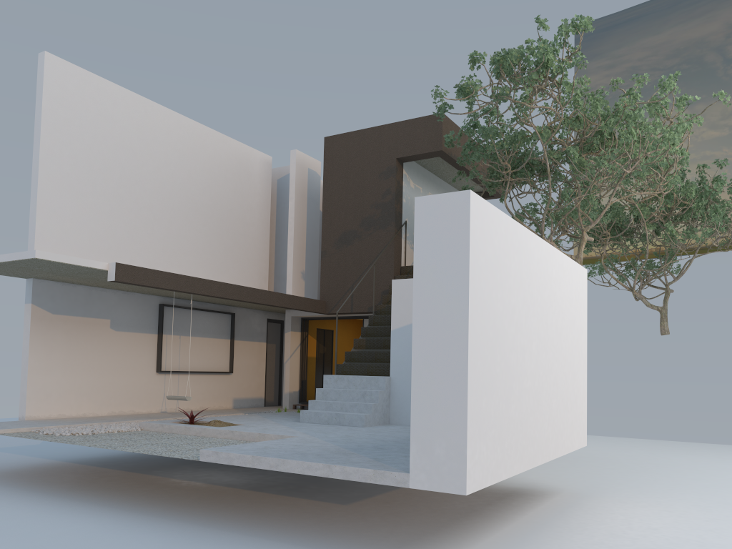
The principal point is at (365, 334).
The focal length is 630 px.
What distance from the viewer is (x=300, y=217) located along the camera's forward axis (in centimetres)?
1428

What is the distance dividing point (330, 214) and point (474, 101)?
5.12m

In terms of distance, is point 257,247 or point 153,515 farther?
point 257,247

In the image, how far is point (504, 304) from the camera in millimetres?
5588

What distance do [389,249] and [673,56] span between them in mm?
14893

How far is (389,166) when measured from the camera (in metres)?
12.5

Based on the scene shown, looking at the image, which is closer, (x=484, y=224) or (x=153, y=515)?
(x=484, y=224)

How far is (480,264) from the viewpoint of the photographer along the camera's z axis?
5.10 metres

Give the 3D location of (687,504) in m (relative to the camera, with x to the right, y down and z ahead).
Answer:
(4.00, 2.12, 7.86)

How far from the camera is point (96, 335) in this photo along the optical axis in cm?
1069

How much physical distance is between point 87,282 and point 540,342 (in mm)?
7297

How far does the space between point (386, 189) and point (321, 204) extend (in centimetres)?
421

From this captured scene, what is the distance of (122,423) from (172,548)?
14.9ft

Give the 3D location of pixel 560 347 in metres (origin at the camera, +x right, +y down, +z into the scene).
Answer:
(2.23, 0.16, 7.24)

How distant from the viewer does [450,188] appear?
14741mm

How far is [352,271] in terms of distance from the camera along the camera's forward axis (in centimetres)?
1282

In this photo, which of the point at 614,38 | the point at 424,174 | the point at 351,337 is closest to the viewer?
the point at 424,174

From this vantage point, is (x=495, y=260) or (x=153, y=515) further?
(x=153, y=515)

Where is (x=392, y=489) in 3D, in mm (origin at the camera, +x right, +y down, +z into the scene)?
(357, 2069, 8414)

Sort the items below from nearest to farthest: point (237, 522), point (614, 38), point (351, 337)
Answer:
point (237, 522) < point (351, 337) < point (614, 38)

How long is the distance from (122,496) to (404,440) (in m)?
3.45

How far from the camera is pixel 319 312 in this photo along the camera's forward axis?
12.9 m

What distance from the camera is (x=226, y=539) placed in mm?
5776
